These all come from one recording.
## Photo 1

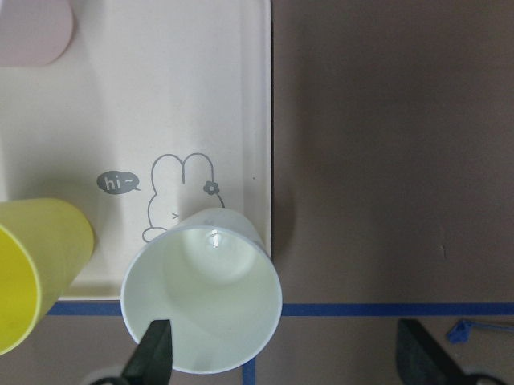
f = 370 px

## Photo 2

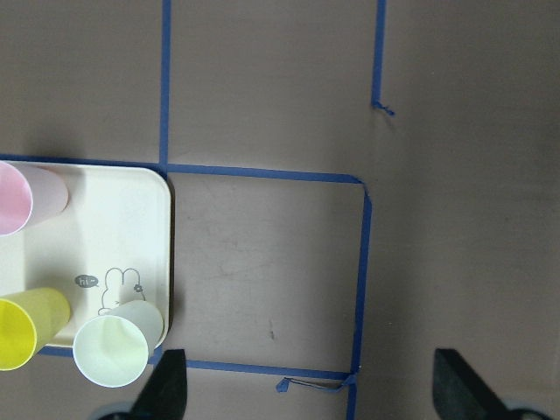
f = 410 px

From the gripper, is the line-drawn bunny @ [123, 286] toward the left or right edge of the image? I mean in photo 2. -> left
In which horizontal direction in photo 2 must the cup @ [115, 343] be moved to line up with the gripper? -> right
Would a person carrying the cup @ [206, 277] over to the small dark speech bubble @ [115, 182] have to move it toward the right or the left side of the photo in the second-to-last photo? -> left
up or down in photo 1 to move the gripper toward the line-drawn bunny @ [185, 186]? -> up
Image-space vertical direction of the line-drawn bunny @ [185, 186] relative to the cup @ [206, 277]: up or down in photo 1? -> up
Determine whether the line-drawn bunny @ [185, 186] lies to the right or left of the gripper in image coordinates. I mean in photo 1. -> left
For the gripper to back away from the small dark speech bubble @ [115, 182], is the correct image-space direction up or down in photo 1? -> down
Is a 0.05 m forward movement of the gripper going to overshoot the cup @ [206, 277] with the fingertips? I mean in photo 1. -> no
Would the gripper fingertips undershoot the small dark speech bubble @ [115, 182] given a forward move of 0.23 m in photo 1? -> no
